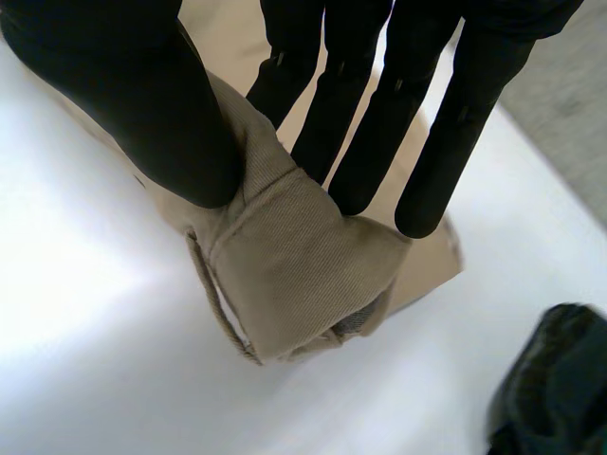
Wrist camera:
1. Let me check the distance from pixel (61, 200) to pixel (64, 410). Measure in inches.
5.0
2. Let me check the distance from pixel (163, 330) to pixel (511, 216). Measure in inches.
16.7
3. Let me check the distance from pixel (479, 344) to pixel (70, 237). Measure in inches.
13.3
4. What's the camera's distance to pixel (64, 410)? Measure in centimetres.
19.6
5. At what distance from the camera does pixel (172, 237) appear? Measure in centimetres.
26.2
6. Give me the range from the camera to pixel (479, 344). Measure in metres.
0.334
